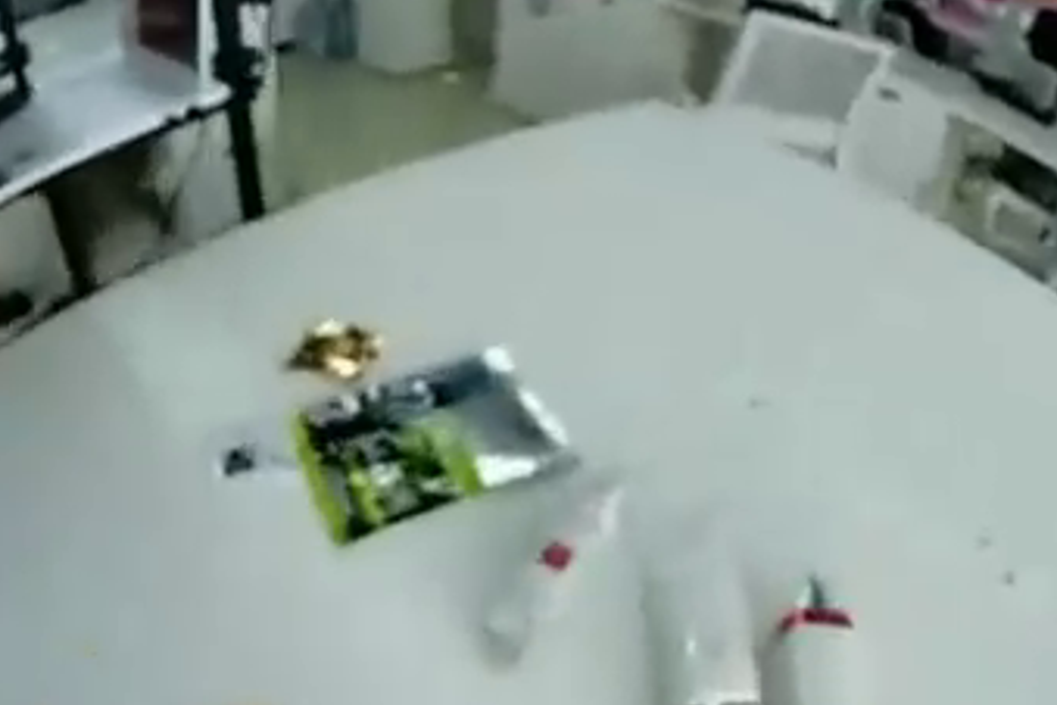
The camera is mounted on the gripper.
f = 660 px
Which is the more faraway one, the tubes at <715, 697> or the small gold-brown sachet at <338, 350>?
The small gold-brown sachet lies farther out.
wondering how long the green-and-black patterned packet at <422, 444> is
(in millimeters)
It's 159 millimeters long.
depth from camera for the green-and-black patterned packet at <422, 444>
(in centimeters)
I'd say 40.5 centimeters.
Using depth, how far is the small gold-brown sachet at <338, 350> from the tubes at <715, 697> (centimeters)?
Just about 34.3 centimeters.
